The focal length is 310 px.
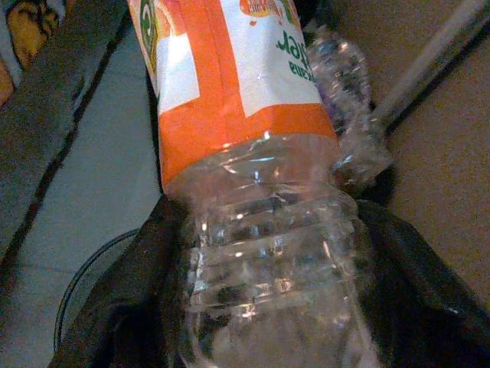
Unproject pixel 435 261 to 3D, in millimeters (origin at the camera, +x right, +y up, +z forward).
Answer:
(40, -17, 66)

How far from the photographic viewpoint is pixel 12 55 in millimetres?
416

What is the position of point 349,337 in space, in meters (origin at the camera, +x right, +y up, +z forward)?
(0.023, -0.034, 0.067)

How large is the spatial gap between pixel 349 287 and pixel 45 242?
2.335 feet

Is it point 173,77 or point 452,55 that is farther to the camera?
point 452,55

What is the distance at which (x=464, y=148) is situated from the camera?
1.241 feet

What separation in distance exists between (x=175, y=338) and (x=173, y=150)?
0.044 metres

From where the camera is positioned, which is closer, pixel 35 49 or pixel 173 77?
pixel 173 77

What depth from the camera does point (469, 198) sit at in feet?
1.189

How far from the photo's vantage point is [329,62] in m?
0.442

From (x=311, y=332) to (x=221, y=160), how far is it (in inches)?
1.72

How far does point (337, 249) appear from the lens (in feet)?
0.236

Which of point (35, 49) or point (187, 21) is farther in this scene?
point (35, 49)

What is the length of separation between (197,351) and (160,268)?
0.85 inches

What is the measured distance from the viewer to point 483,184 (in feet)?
1.134

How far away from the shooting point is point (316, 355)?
67 millimetres

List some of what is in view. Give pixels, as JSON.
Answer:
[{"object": "clear plastic bottle", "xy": [253, 176]}]

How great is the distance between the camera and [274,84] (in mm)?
78
